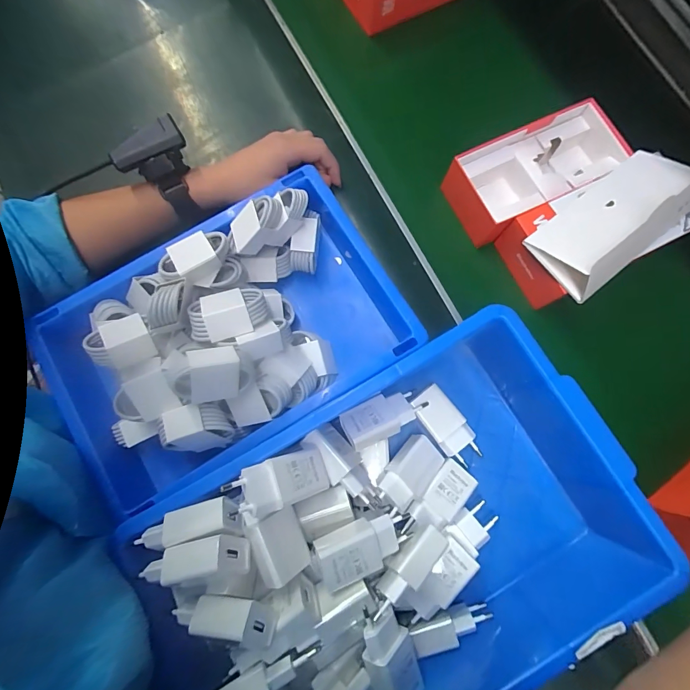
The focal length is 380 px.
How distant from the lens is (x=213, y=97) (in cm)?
46.0

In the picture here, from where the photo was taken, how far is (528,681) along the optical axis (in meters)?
0.26

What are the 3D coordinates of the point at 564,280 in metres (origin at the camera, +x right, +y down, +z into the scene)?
(0.209, -0.061, 0.357)

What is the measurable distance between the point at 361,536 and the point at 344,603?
0.05m

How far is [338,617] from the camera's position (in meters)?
0.28

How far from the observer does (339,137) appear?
0.45m

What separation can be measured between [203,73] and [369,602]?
0.59 meters

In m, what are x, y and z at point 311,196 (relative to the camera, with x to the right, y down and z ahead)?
(-0.033, -0.147, 0.373)

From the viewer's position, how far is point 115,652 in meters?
0.20

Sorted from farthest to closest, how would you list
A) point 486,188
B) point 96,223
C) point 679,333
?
point 679,333, point 486,188, point 96,223

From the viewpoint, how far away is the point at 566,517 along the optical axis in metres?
0.36

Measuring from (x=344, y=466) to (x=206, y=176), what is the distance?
317 millimetres

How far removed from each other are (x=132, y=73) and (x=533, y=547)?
0.70 meters

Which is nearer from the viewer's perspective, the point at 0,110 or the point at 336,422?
the point at 336,422

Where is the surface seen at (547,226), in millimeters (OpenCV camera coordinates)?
(201, -117, 372)

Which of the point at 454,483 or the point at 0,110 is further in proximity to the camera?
the point at 0,110

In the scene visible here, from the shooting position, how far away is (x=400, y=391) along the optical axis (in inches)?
14.52

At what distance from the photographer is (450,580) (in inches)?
12.38

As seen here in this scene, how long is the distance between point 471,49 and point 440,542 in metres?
0.70

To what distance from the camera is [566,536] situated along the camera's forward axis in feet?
1.16

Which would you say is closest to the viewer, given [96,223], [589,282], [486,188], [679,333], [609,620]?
[609,620]

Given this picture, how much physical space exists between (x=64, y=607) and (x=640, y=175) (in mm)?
572

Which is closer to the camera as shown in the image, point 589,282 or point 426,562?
point 426,562
